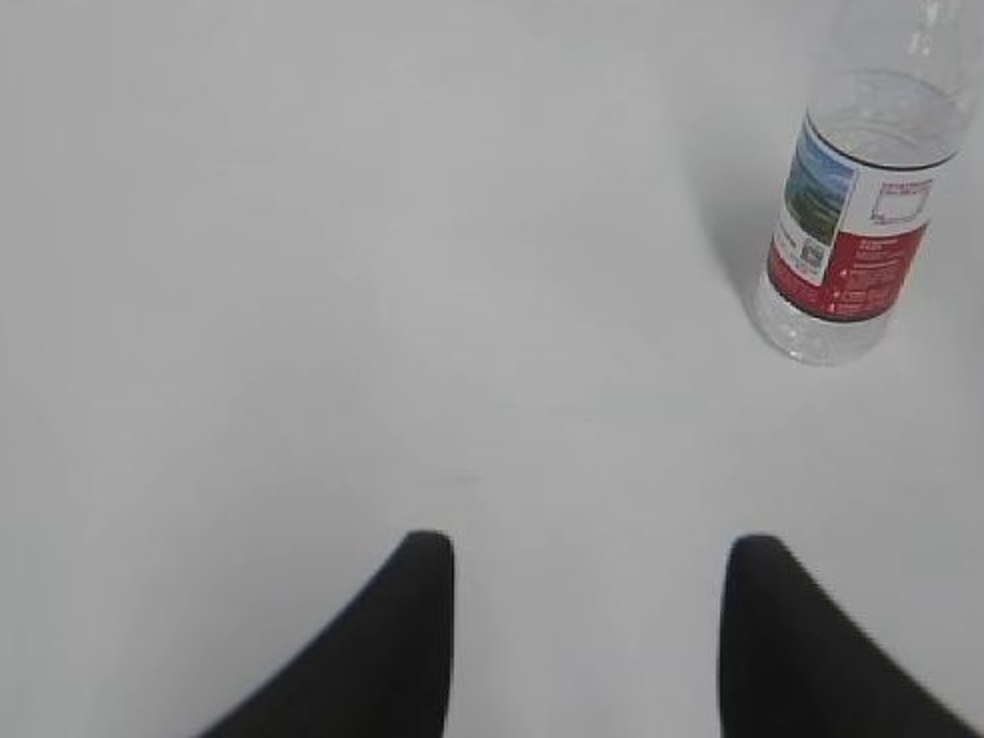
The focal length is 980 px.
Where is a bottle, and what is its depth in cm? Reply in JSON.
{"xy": [877, 157], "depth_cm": 36.4}
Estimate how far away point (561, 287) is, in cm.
48.6
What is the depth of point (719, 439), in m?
0.427
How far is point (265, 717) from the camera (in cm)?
7.8
